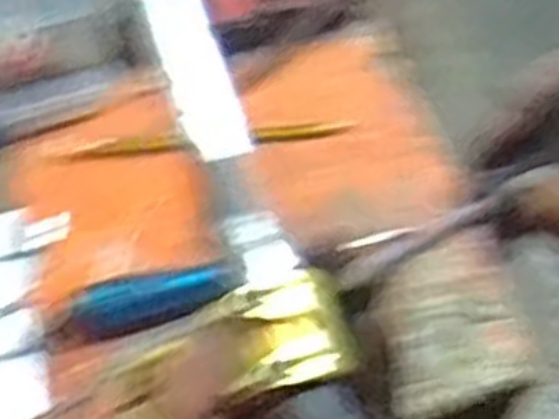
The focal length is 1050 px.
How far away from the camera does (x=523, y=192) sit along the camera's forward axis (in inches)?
14.95

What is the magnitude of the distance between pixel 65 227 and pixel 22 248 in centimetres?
2.8

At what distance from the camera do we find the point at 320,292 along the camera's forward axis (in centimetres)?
42.2

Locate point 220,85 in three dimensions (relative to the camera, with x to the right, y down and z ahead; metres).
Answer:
(-0.026, -0.055, 0.466)

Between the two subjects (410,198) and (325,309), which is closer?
(325,309)

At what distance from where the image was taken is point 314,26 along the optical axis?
0.71 meters

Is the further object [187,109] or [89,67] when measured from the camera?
[89,67]

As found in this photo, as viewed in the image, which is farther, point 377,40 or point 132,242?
point 377,40

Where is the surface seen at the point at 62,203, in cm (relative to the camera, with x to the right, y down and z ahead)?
(-13.3, -0.3, 65.3)

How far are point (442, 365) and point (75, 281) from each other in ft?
0.73

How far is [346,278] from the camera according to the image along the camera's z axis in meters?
0.43

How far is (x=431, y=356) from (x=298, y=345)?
0.22 meters

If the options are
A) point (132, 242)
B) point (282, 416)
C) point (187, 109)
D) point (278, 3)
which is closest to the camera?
point (282, 416)

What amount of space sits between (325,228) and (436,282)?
77mm

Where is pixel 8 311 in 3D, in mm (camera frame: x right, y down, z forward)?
(-159, 60, 622)

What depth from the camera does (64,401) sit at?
59.2 cm

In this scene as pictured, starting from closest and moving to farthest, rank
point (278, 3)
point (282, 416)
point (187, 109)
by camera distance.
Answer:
1. point (282, 416)
2. point (187, 109)
3. point (278, 3)

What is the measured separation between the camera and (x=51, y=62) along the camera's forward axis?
680 mm

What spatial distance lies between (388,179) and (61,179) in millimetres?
204

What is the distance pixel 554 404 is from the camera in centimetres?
109.1

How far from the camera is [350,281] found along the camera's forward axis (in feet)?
1.43

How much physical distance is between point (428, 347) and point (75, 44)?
29.6cm

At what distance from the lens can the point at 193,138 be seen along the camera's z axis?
441 mm
